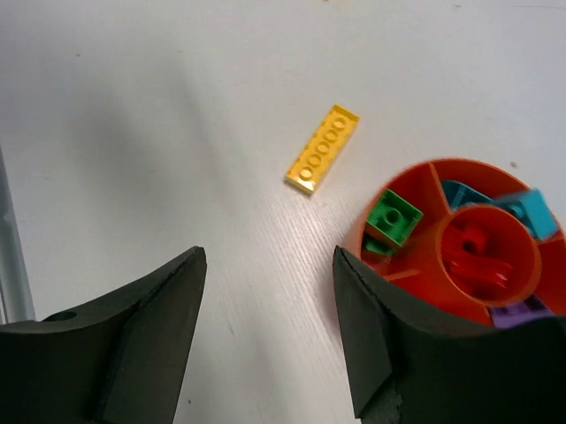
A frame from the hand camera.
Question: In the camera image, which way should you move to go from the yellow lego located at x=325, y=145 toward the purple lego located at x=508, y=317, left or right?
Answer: Right.

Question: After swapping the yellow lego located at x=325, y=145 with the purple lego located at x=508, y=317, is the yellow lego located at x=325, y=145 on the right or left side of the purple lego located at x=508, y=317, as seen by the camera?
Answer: Right.

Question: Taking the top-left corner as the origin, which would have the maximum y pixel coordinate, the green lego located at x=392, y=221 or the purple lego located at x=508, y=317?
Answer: The purple lego.

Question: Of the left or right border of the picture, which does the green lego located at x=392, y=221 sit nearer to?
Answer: Right.

